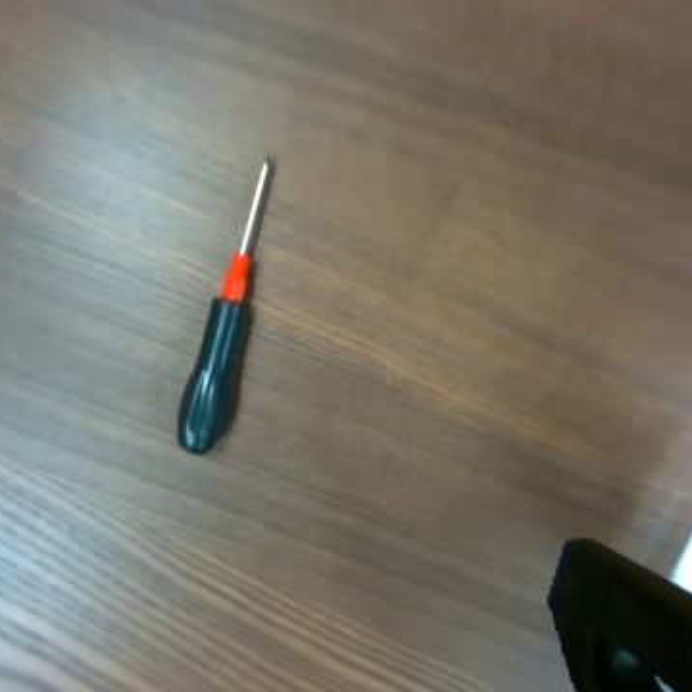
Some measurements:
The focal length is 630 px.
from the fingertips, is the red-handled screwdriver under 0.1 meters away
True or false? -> False.
